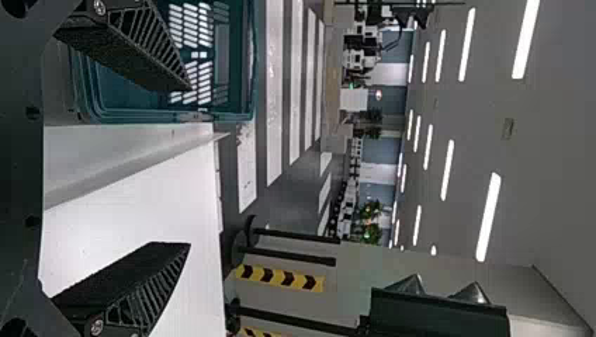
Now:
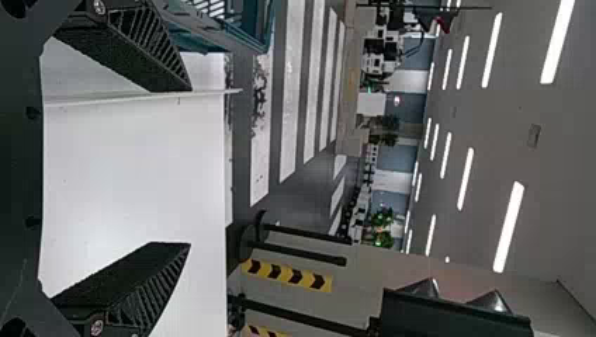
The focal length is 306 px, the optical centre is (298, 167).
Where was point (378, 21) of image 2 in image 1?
[357, 17]
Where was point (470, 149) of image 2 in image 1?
[450, 141]
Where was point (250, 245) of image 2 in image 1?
[242, 250]
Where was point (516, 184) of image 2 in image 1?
[494, 175]
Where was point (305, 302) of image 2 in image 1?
[298, 304]
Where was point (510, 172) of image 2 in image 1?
[489, 162]
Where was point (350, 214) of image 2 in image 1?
[338, 208]
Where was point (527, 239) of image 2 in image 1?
[506, 227]
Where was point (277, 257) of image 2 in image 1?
[268, 261]
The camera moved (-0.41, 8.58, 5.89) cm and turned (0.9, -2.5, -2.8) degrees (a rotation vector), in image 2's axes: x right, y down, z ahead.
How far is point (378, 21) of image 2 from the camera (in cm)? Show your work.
In image 1: (357, 17)
Lens distortion: small
With the camera's turn undone = (357, 17) rotated by (-0.9, 2.5, 2.8) degrees = (378, 25)
Disparity in y = 25 − 21 = 4 px, too small to triangulate
Depth ≈ 818.0 cm
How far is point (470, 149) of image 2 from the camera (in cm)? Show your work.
In image 1: (450, 141)
Lens distortion: small
With the camera's turn undone = (450, 141) rotated by (-0.9, 2.5, 2.8) degrees = (468, 153)
Disparity in y = 153 − 149 = 4 px, too small to triangulate
Depth ≈ 591.9 cm
